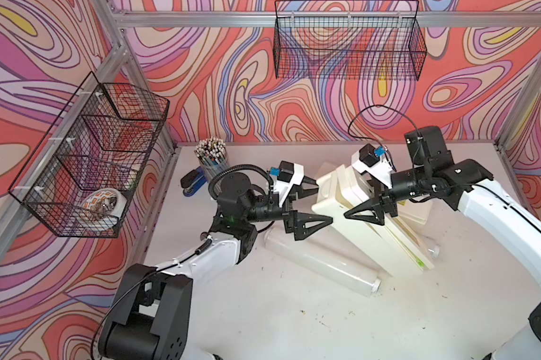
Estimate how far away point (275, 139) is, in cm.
125.3
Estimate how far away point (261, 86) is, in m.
1.096
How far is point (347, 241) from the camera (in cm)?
76.0
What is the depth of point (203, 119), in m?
1.187
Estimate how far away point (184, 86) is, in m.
1.088
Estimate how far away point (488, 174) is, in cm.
57.2
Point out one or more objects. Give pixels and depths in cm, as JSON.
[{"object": "blue stapler", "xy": [193, 180], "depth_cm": 107.3}, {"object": "tape roll in basket", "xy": [109, 201], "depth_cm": 74.3}, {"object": "pencil cup", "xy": [211, 153], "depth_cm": 95.0}]
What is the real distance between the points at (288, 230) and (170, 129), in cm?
73.3
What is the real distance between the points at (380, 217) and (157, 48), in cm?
79.5
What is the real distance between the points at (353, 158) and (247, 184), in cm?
20.7
